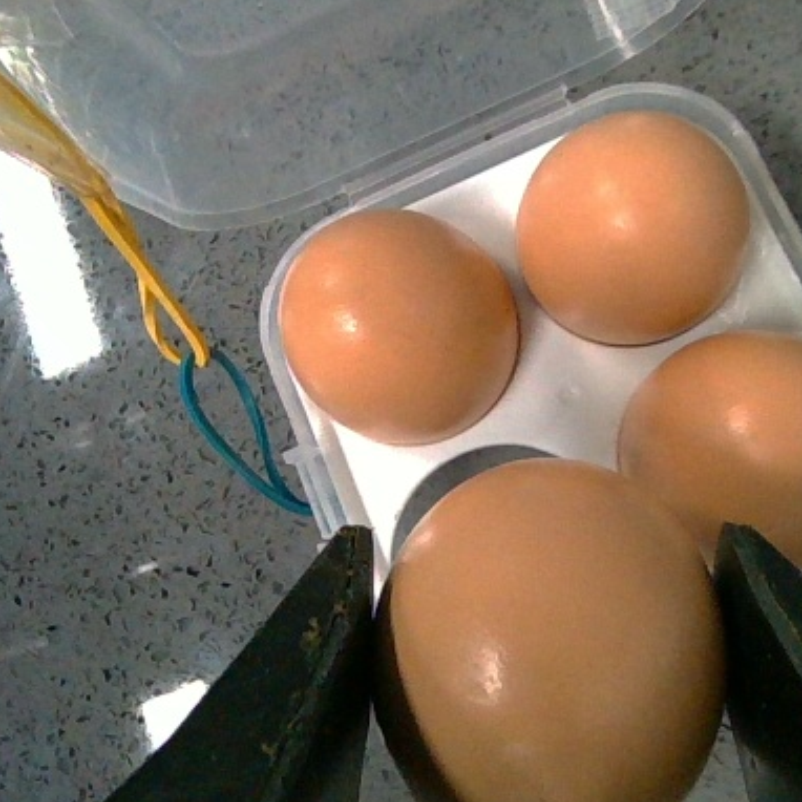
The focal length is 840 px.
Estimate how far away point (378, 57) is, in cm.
20.8
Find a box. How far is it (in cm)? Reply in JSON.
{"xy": [582, 391], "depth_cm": 15.1}
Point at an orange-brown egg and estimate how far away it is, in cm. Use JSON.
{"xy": [551, 651], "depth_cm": 8.0}
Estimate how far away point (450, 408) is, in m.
0.141
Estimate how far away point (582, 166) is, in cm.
13.3
